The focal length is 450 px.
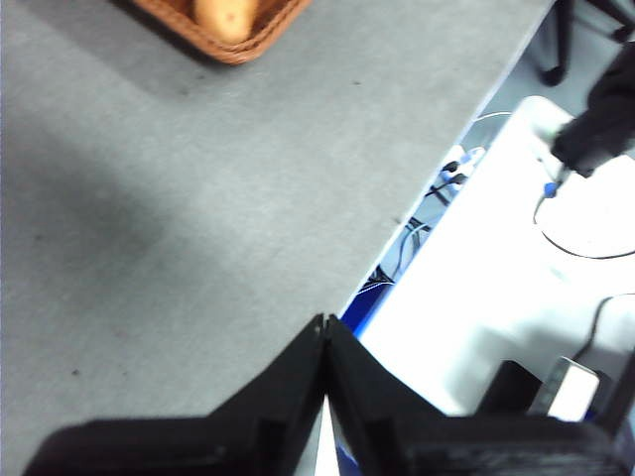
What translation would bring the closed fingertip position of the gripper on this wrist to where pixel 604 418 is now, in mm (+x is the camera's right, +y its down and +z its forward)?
(198, 101, 187)

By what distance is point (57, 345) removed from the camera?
0.37m

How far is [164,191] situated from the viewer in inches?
16.66

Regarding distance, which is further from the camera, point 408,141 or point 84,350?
point 408,141

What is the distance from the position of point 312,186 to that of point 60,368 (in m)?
0.27

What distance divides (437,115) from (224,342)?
1.092 ft

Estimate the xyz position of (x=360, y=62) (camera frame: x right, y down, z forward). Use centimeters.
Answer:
(4.0, -19.7, 50.7)

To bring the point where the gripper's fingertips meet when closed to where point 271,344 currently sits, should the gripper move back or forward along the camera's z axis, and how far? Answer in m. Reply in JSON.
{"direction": "forward", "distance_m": 0.272}

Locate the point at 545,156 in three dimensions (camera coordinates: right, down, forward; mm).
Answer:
(251, -94, 516)

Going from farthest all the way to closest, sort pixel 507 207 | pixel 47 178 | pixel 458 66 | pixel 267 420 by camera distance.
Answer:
pixel 458 66
pixel 507 207
pixel 47 178
pixel 267 420

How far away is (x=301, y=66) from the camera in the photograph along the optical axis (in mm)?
491

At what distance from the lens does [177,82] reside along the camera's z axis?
456 millimetres

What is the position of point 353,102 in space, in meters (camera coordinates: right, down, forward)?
(0.031, -0.148, 0.491)

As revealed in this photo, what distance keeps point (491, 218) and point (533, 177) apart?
76 millimetres

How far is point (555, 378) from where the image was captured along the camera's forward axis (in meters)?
0.34

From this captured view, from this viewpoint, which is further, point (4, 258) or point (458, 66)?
point (458, 66)

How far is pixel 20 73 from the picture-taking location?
428 millimetres

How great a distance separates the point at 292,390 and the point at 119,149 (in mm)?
403

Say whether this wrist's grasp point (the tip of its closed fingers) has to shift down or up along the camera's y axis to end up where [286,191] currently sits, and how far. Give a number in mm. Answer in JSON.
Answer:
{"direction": "up", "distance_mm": 73}

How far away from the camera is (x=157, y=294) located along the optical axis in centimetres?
39.7

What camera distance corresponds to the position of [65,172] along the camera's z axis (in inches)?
16.18

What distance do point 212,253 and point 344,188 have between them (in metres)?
0.15

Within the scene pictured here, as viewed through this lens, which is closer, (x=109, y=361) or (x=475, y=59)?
(x=109, y=361)

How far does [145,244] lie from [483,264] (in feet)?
1.08

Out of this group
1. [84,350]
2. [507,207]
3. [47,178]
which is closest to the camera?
[84,350]

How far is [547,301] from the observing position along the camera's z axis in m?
0.47

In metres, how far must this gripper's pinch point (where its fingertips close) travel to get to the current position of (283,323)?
0.29
